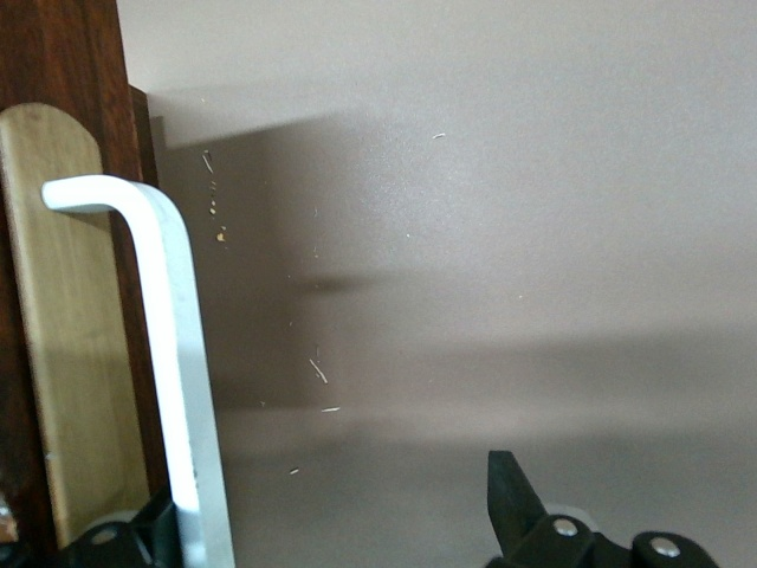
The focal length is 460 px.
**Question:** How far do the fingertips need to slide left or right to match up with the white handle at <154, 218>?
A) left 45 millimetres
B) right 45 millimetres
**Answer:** A

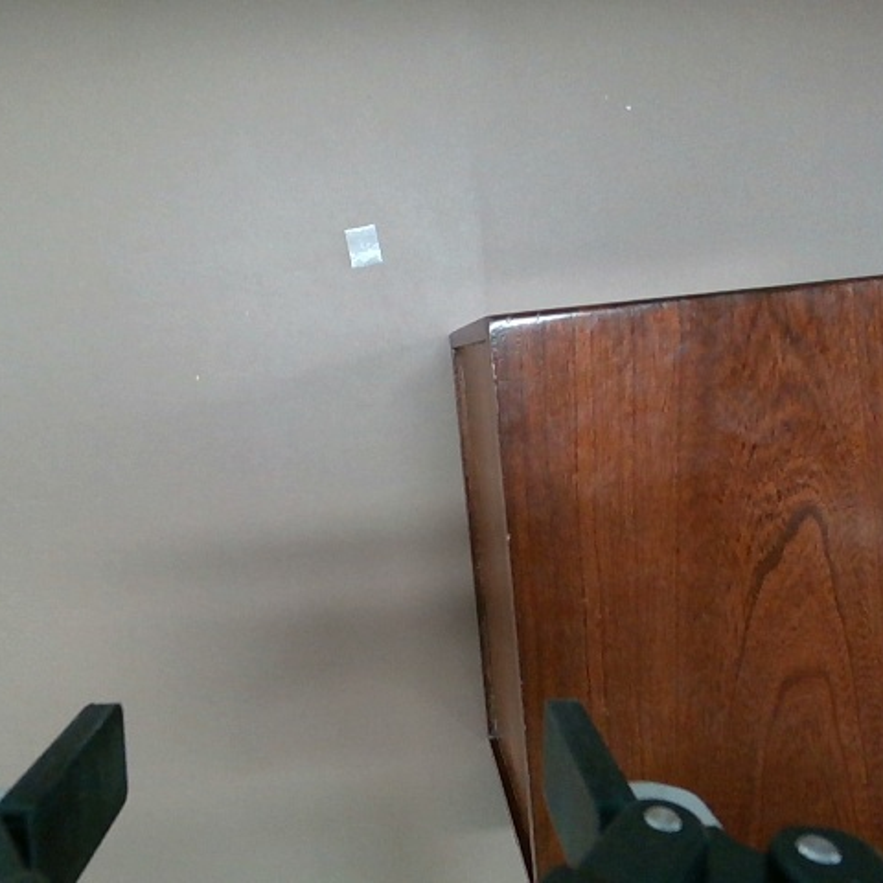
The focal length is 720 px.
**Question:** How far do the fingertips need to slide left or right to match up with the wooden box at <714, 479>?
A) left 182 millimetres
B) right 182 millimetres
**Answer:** B

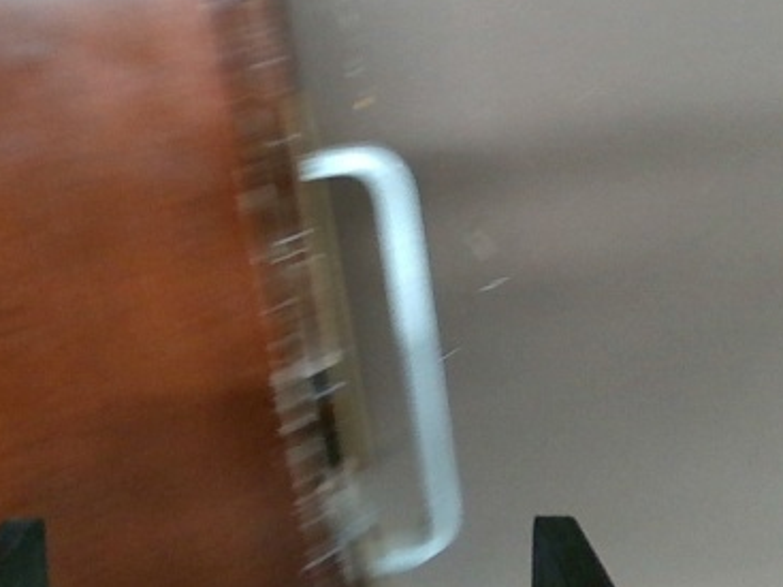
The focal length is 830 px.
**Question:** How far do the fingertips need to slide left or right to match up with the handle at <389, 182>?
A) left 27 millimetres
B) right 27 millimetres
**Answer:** B

